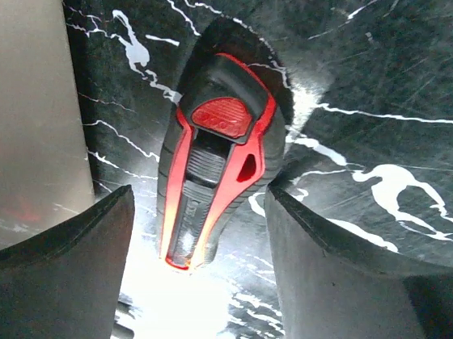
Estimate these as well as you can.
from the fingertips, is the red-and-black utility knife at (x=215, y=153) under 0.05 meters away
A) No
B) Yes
B)
